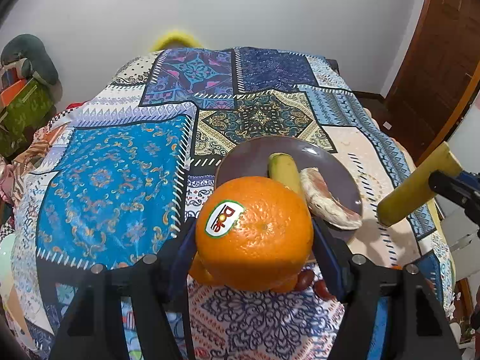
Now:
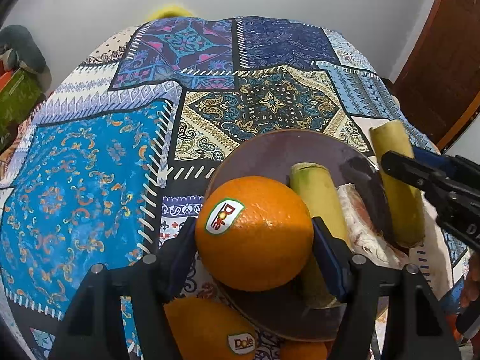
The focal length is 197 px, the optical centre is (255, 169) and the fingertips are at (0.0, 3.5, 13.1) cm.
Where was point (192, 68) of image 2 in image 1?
[202, 92]
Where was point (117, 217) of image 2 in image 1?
[157, 186]
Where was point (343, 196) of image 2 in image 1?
[304, 174]
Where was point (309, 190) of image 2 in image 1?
[277, 168]
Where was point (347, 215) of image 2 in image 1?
[304, 184]
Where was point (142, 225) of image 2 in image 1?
[175, 189]
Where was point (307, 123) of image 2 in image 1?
[286, 131]
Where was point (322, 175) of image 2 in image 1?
[286, 159]
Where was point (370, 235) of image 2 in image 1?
[321, 196]
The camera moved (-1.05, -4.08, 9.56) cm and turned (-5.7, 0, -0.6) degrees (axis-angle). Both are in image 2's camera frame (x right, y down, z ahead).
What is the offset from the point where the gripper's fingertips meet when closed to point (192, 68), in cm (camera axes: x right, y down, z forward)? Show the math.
In image 1: (202, 92)
Lens distortion: too large to triangulate
Estimated depth: about 26.8 cm
Right of the camera: about -9.9 cm
Down from the camera: about -15.8 cm
From the fingertips = (right, down, depth) - fingertips = (-9.9, -15.8, 26.8) - (0.0, 3.5, 13.1) = (-9.9, -19.3, 13.7) cm
Is that point where the fingertips would close? no
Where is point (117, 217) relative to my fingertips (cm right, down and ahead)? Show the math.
In image 1: (157, 186)
Lens distortion: too large to triangulate
Estimated depth: about 12.5 cm
Right of the camera: about -11.0 cm
Down from the camera: about 3.8 cm
From the fingertips = (right, down, depth) - fingertips = (-11.0, 3.8, 12.5) - (0.0, 3.5, 13.1) = (-11.0, 0.3, -0.6) cm
Is that point where the fingertips would close? no
